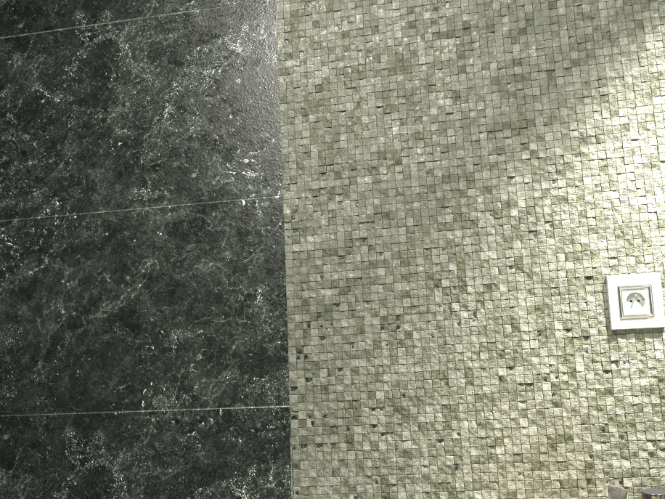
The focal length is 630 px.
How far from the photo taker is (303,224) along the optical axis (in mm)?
1695

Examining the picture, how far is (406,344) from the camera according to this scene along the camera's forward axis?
5.17 ft

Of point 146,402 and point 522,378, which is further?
point 146,402

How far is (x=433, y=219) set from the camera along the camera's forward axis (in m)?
1.60

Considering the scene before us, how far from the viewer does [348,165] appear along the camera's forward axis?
1.68 m

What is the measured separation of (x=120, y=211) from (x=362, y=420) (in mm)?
892

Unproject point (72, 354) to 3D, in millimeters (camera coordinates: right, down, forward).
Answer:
(-704, 287, 1843)

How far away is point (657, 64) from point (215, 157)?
1.18 m

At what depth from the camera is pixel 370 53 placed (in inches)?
67.1

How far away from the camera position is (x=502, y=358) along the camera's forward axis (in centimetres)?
151

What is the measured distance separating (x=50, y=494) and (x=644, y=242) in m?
1.68

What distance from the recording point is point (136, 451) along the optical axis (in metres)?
1.75

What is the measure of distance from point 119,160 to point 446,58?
3.14ft

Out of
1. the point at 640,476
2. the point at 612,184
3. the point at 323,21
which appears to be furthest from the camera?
the point at 323,21

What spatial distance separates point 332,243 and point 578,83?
747mm

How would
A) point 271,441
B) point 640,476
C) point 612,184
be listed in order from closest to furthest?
point 640,476 < point 612,184 < point 271,441

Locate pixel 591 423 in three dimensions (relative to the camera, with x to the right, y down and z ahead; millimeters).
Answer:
(604, 408, 1423)

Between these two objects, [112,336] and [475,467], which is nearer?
[475,467]

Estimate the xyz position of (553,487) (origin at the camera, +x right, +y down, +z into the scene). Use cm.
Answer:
(52, 56, 143)

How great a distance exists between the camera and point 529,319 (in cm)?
149

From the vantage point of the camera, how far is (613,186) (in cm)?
148

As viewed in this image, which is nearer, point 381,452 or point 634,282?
point 634,282

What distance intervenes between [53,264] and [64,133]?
1.25 ft
